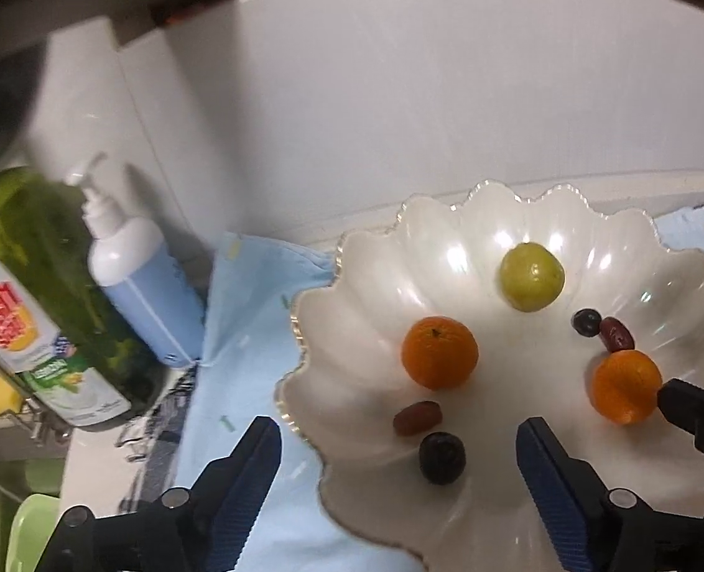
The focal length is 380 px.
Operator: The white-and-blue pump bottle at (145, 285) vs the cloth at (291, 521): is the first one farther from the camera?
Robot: Yep.
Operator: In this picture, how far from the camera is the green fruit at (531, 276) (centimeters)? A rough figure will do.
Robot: Roughly 24 centimeters.
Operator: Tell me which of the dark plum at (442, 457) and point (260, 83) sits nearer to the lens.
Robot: The dark plum at (442, 457).
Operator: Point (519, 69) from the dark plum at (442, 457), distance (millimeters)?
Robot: Roughly 267 millimeters.
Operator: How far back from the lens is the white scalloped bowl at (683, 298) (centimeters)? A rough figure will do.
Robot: Roughly 19 centimeters.
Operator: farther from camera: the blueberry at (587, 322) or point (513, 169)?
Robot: Point (513, 169).
